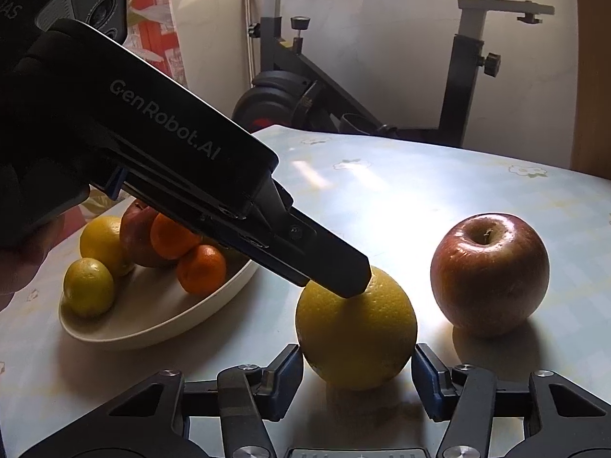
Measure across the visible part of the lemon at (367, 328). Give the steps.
Real size ≈ 4.3 cm
Edges: (300, 344), (415, 317)
Apparent size = √((415 - 300)² + (344 - 317)²) = 118 px
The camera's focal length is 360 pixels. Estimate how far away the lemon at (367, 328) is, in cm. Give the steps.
Distance = focal length × real size / apparent size = 360 × 4.3 / 118 = 13.1 cm
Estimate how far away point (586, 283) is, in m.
0.202
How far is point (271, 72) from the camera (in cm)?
91.5
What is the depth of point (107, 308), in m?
0.228
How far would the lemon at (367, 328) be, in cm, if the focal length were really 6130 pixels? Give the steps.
Distance = focal length × real size / apparent size = 6130 × 4.3 / 118 = 223.4 cm
